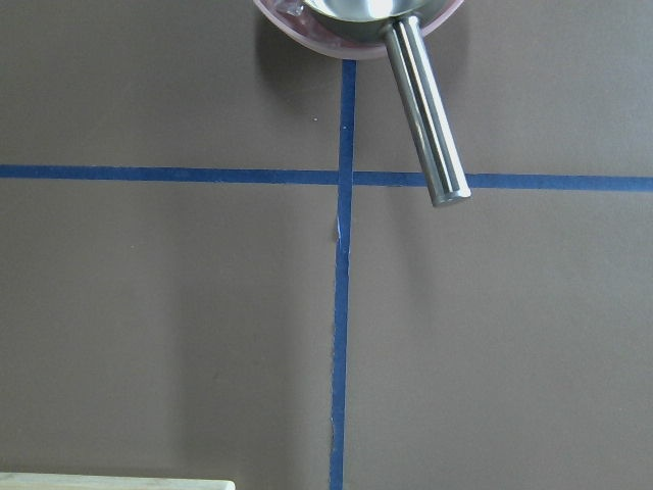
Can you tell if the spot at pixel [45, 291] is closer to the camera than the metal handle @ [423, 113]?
No

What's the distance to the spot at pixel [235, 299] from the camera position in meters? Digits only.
0.348

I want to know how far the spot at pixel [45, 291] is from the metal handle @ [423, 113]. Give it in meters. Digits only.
0.307

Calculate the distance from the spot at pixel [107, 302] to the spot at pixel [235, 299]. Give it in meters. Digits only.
0.097

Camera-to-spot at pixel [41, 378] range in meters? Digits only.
0.361

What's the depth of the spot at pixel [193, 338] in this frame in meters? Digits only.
0.352

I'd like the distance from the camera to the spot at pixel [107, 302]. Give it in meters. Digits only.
0.354

